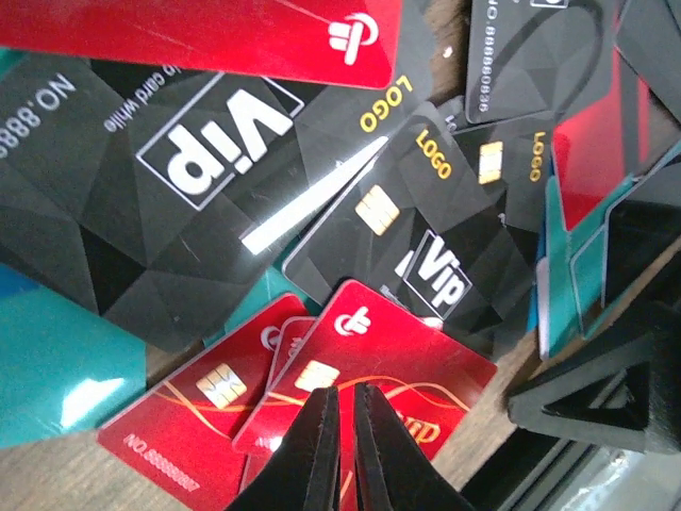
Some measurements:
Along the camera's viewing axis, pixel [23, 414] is 8.2 centimeters out.
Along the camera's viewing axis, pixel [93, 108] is 6.6 centimeters out.
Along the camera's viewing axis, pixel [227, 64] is 7.2 centimeters out.
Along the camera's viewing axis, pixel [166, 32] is 6.6 centimeters out.
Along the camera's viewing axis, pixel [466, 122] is 10.8 centimeters out.
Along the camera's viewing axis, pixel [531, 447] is 22.5 centimeters out.
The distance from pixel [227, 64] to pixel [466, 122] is 6.3 centimeters.
